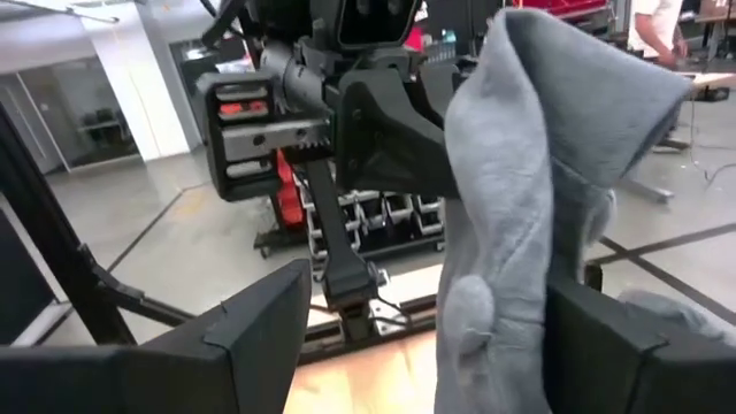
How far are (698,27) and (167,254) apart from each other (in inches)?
264.09

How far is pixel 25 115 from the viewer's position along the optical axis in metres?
5.08

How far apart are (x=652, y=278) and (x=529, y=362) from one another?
227.9cm

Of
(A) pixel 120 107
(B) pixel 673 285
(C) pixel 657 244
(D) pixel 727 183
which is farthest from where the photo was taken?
(A) pixel 120 107

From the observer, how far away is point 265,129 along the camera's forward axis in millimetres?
170

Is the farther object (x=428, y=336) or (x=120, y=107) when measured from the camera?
(x=120, y=107)

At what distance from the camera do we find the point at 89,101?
5.37m

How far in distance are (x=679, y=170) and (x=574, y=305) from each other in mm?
3652

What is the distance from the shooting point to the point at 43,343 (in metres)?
2.36

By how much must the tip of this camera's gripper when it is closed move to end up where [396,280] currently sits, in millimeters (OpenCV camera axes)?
(47, 134, 690)

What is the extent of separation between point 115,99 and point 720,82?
6.81 metres

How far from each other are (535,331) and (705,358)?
3.4cm

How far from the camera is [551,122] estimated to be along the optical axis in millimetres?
99

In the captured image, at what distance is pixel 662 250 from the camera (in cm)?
204.3

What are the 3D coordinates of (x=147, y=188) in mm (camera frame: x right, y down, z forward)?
(-3119, -295, 5169)

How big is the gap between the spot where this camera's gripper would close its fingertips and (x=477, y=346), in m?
0.03

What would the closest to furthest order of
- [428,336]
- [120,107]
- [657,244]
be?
[428,336], [657,244], [120,107]

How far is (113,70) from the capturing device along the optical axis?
534.1 cm

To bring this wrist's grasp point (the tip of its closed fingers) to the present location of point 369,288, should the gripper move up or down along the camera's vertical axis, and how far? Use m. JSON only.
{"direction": "down", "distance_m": 0.110}

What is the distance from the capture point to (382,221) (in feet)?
7.68

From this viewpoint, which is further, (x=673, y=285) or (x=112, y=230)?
(x=112, y=230)

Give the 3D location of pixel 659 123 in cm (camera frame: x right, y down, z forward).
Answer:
(6.9, -2.0, 8.7)

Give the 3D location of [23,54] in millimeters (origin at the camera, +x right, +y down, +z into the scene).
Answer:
(-4687, -2091, 4969)

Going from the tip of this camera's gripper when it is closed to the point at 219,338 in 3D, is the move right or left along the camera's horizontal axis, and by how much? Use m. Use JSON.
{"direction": "left", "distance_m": 0.036}

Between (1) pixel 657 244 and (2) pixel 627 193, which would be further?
(2) pixel 627 193

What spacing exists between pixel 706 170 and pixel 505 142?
366.9 cm

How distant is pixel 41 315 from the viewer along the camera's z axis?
8.518 ft
